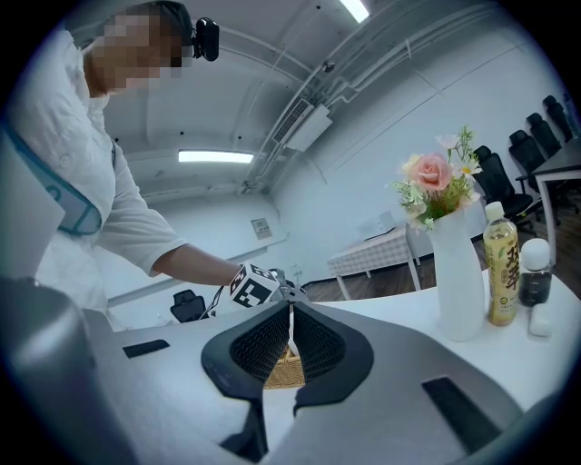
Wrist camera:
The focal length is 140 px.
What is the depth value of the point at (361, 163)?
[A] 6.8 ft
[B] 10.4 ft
A
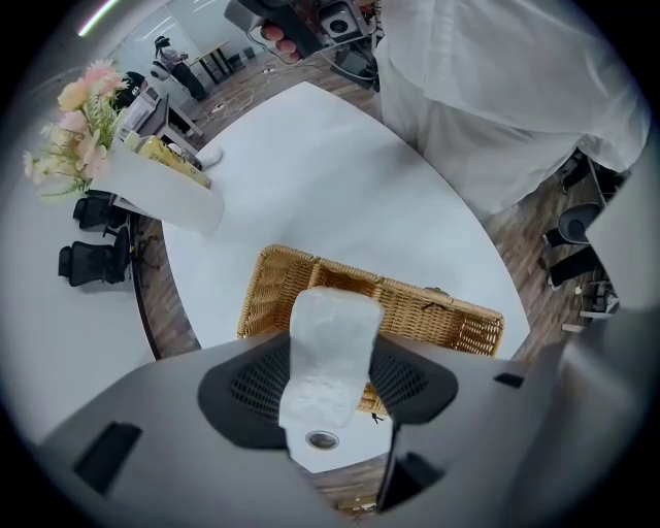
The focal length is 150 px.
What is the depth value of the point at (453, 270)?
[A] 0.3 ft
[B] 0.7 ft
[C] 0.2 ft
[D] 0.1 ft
B
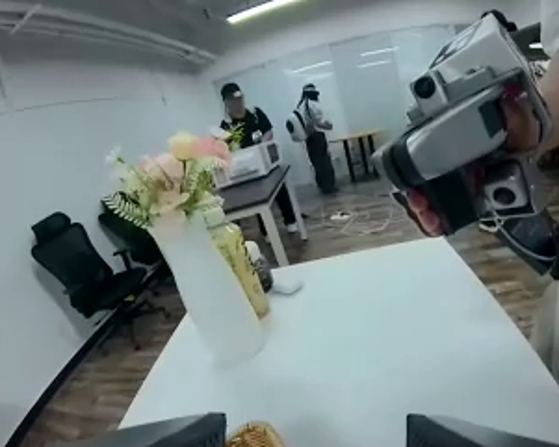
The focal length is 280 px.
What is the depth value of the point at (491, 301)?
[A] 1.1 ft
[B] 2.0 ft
A
